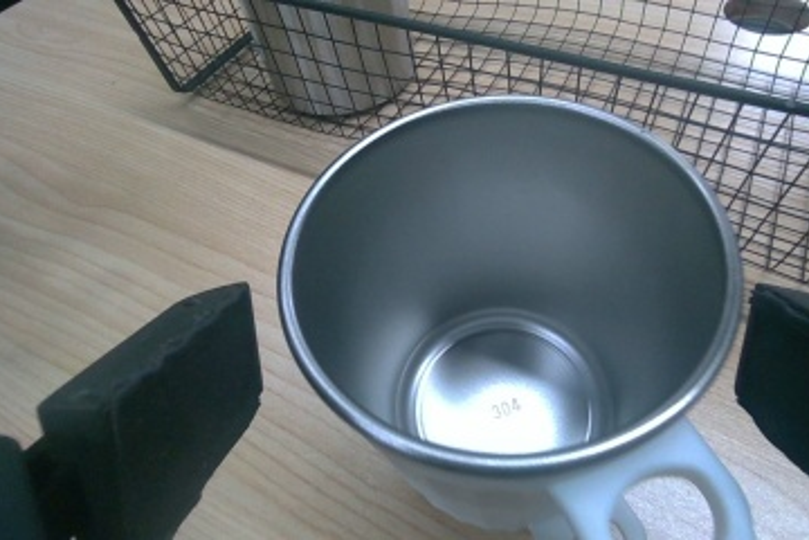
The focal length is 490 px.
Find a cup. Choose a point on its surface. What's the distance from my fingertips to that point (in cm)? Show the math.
Where the fingertips would meet: pixel (491, 298), depth ≈ 11.2 cm
Cup: pixel (511, 264), depth ≈ 14.9 cm
Forward = object depth − fingertip depth = 14.9 − 11.2 = 3.7 cm
Right of the fingertips ≈ 0.9 cm
Down from the fingertips ≈ -0.8 cm
Straight-line distance = √(forward² + right² + down²) = √(3.7² + 0.9² + (-0.8)²) = 3.9 cm
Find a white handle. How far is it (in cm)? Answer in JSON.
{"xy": [673, 455], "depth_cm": 7.9}
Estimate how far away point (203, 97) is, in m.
0.30
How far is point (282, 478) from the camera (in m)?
0.17
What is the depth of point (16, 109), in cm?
31.9
